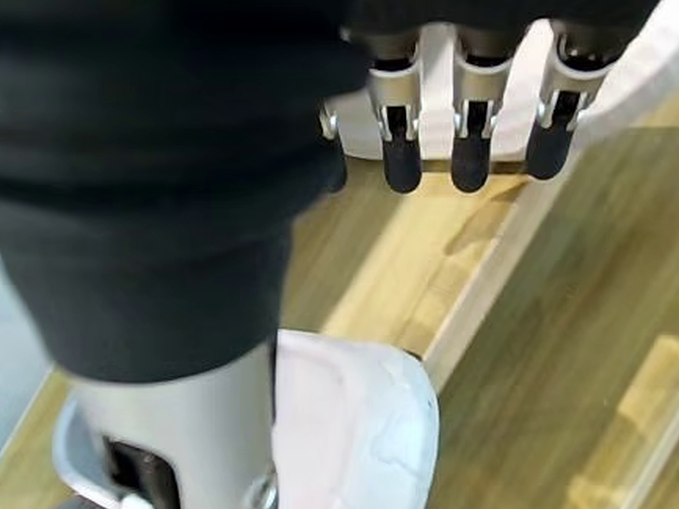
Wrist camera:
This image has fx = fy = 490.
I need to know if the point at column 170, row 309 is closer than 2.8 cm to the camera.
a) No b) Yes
a
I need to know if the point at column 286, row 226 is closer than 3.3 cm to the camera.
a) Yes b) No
b
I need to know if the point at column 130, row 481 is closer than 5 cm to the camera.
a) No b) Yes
a
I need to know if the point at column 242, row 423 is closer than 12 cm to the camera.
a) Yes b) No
a
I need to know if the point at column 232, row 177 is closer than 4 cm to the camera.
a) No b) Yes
a
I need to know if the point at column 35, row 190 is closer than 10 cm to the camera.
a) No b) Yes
b
